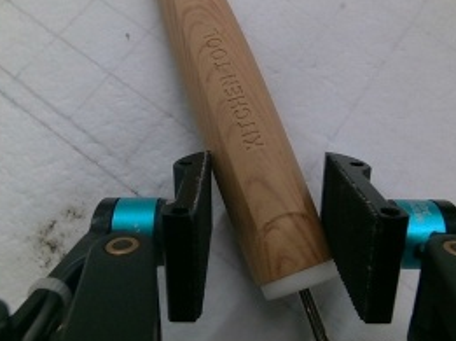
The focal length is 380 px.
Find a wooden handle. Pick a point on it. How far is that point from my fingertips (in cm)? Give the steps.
Where the fingertips would meet: pixel (265, 193), depth ≈ 11.4 cm
Wooden handle: pixel (266, 198), depth ≈ 8.7 cm
Ahead = object depth − fingertip depth = 8.7 − 11.4 = -2.7 cm
Right of the fingertips ≈ -0.2 cm
Down from the fingertips ≈ 0.0 cm
Distance = √(ahead² + right² + down²) = √((-2.7)² + (-0.2)² + 0.0²) = 2.7 cm
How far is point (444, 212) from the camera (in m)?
0.075
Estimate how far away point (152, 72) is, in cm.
12.5
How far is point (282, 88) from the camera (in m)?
0.126
